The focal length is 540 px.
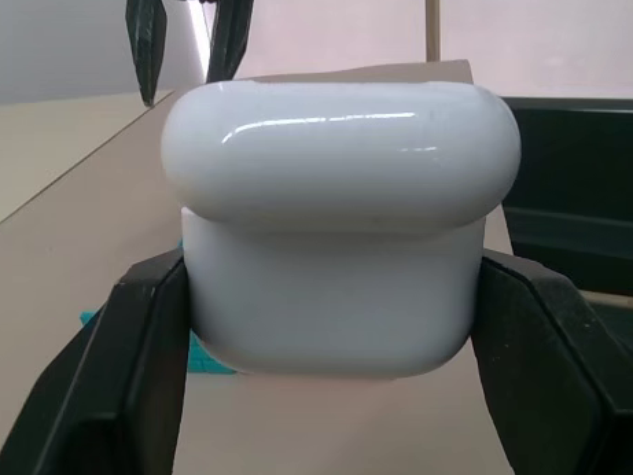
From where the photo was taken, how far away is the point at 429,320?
0.09 meters

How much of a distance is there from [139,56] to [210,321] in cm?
18.5

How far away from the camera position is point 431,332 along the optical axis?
0.09 meters

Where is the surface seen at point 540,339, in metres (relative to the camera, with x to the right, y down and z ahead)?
(0.029, 0.013, 0.073)

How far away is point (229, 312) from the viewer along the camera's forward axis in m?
0.09

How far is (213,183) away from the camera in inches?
2.81

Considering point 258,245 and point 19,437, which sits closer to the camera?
point 19,437

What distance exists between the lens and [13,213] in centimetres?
42.6

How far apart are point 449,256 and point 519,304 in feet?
0.04

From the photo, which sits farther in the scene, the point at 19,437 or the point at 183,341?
the point at 183,341

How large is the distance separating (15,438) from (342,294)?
0.160 feet

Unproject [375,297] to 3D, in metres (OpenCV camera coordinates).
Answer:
(0.009, 0.009, 0.086)

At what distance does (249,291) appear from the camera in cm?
8.6

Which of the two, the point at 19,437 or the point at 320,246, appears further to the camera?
the point at 320,246

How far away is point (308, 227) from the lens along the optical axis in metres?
0.08

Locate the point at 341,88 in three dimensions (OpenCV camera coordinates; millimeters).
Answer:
(3, -21, 76)

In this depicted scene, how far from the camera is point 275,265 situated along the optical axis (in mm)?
84

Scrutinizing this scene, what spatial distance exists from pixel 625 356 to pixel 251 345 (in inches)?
2.06

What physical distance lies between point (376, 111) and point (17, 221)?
16.41 inches

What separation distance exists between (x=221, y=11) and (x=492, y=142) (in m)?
0.20

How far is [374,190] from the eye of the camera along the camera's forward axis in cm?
7.2
